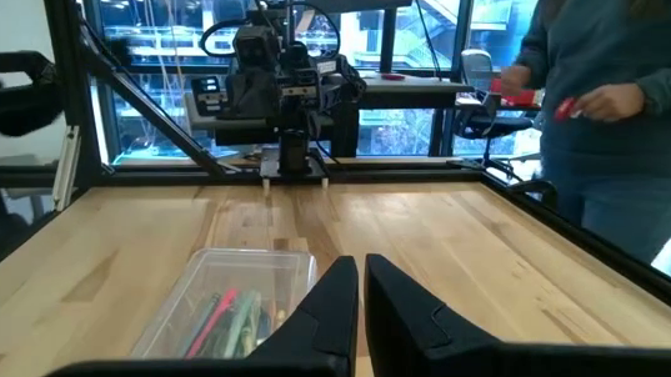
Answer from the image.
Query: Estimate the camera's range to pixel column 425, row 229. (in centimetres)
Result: 59.7 centimetres.
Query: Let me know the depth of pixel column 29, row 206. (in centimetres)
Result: About 61.1 centimetres.
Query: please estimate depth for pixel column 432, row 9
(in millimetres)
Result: Approximately 3253 millimetres.
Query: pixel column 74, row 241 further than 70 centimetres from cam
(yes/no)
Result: no
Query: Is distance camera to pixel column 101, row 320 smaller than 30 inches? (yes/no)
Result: yes
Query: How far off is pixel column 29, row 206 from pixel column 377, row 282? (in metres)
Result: Around 0.716 metres.
